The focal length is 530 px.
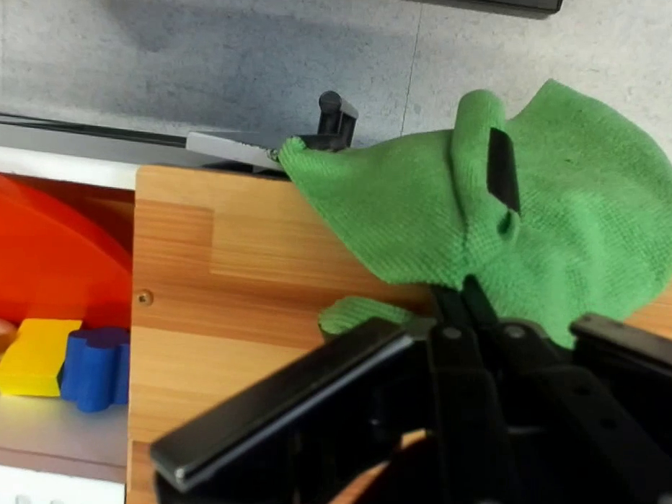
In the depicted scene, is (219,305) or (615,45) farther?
(615,45)

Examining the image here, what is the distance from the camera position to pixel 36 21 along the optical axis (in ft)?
2.711

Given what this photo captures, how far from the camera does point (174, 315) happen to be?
25.3 centimetres

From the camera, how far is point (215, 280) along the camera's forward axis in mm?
247

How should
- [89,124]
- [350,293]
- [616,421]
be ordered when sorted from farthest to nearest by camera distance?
1. [89,124]
2. [350,293]
3. [616,421]

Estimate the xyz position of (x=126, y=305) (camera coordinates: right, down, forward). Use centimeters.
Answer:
(-12.9, 3.3, 33.6)

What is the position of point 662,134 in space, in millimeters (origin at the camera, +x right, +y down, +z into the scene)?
(466, -168, 728)

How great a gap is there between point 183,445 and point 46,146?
23.6cm

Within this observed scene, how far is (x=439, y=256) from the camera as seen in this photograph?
161 millimetres

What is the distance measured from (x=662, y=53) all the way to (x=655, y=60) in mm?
11

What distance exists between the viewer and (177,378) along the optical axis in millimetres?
260

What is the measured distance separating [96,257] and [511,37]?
0.640 meters

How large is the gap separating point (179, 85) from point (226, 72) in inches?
2.95

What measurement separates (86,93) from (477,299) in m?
0.851

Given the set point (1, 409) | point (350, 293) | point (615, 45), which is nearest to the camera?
point (350, 293)

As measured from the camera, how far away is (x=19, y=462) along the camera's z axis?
0.285m

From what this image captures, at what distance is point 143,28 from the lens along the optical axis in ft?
2.648

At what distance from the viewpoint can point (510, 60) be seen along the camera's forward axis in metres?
0.734

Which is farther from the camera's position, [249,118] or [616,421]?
[249,118]

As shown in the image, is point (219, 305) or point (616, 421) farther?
point (219, 305)

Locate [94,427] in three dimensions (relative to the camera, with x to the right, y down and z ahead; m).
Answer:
(-0.140, 0.103, 0.318)

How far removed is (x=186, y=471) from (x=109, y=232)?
224 mm

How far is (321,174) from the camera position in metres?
0.198
